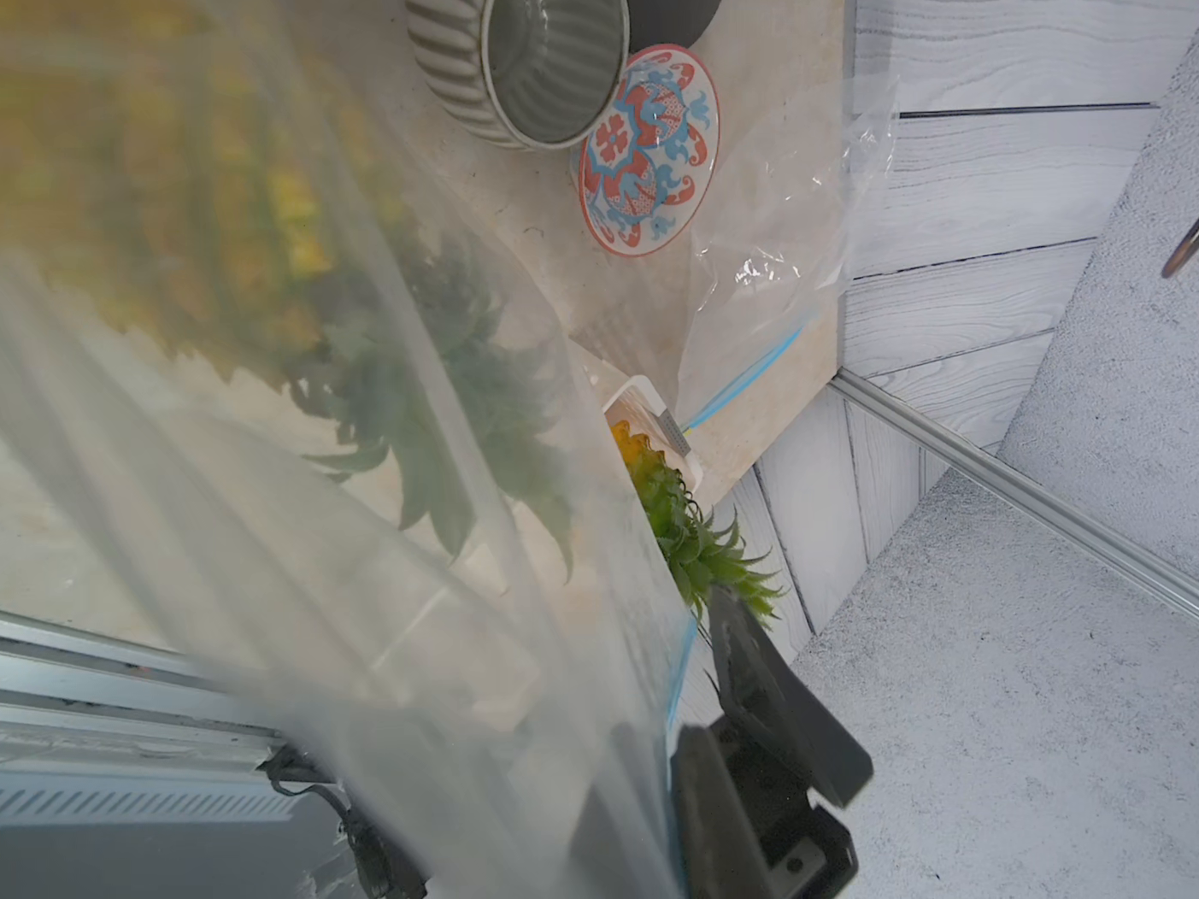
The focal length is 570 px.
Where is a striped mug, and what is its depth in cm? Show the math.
Pixel: (517, 7)
Edge pixels: (405, 7), (628, 31)
Size in pixels = √((628 - 405)² + (31 - 7)²) = 224 px
Physical size ≈ 10.7 cm
Distance = focal length · physical size / size in pixels = 570 · 10.7 / 224 = 27.2 cm
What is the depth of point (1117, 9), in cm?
40.4
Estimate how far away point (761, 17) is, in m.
0.438
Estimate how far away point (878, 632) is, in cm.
78.9
